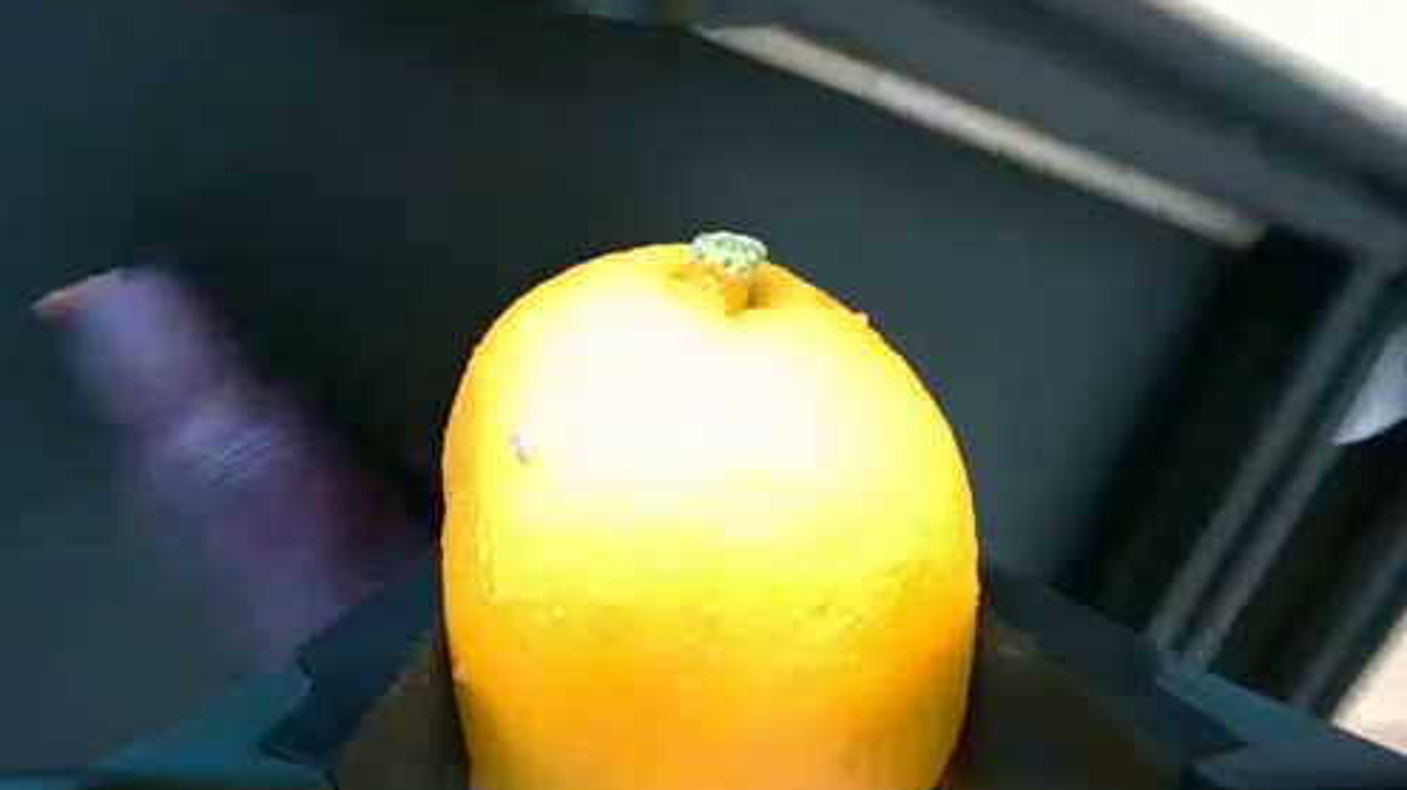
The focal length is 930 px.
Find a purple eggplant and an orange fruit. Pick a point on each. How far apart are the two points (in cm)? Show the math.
Purple eggplant: pixel (208, 461), depth: about 11.2 cm
Orange fruit: pixel (706, 578), depth: about 7.2 cm
Gap across the image: about 5.7 cm
Depth gap = 11.2 - 7.2 = 4.0 cm
Distance = sqrt(gap across the image^2 + depth gap^2) = sqrt(5.7^2 + 4.0^2) = 7.0 cm
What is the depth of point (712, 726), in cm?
7.4
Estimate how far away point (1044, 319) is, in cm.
16.6
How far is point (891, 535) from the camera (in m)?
0.076
